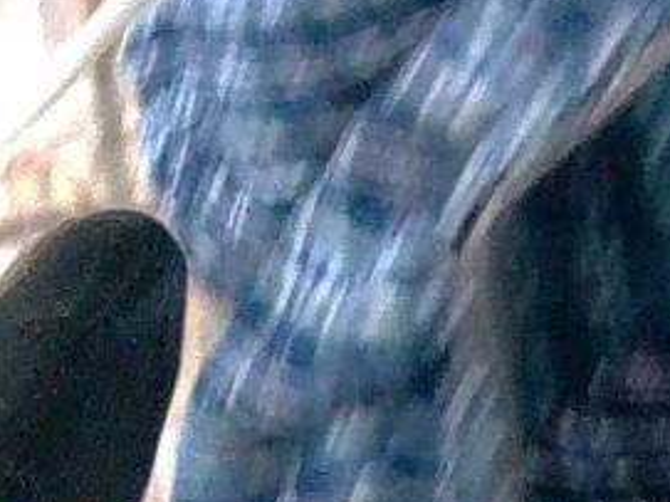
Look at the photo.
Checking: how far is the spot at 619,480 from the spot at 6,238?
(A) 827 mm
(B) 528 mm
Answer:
(A)
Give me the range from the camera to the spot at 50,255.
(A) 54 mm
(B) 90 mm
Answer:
(B)
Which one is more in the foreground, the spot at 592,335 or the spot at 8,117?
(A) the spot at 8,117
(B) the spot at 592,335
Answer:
(B)
